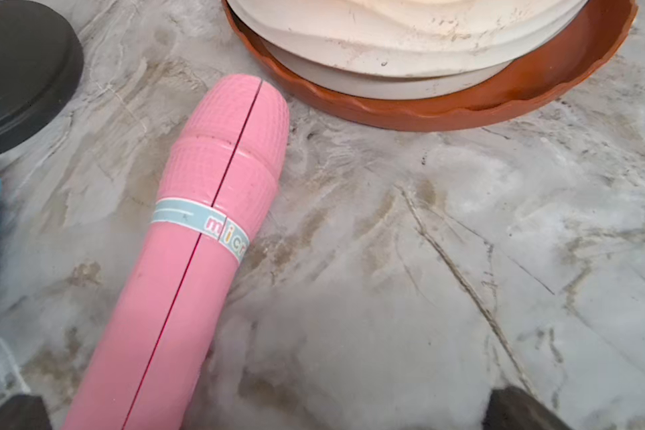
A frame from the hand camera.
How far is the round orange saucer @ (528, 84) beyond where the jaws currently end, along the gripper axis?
14.2 centimetres
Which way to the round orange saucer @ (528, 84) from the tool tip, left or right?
right
